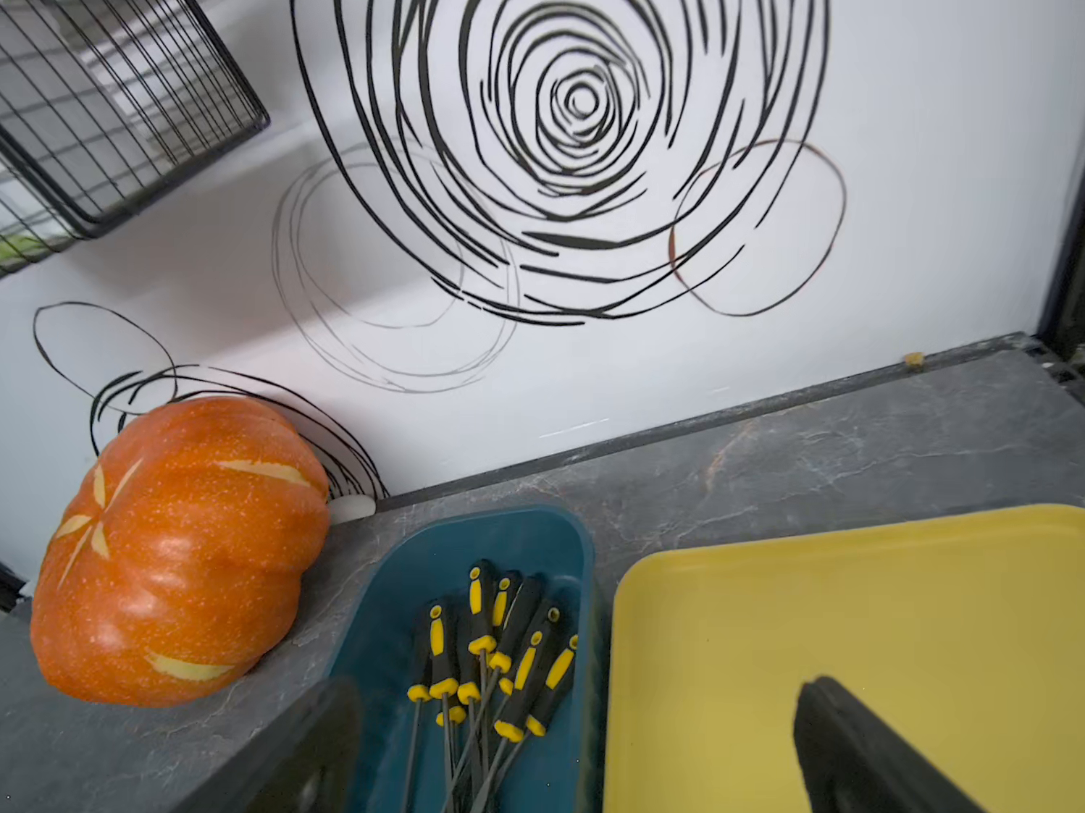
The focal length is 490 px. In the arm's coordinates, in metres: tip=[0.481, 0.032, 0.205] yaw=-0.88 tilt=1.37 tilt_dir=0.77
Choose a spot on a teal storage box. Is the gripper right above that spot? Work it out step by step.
Teal storage box: at (384, 641)
Spot straight below the gripper: below the image
Gap right in the image ~ -0.203 m
Gap up in the image ~ 0.131 m
Image right, in the arm's axes = (cos(yaw), sin(yaw)) = (cos(-0.88), sin(-0.88)) = (0.637, -0.771)
Image up, in the arm's axes = (-sin(yaw), cos(yaw)) = (0.771, 0.637)
Move = gap right * image right + gap up * image up = -0.203 * (0.637, -0.771) + 0.131 * (0.771, 0.637) = (-0.028, 0.240) m
Goal = tip + move = (0.481, 0.032) + (-0.028, 0.240) = (0.453, 0.272) m
Distance to move = sqrt((-0.028)**2 + 0.240**2) = 0.242 m
Lined up (within 0.02 m)? 0.242 >= 0.02, so no
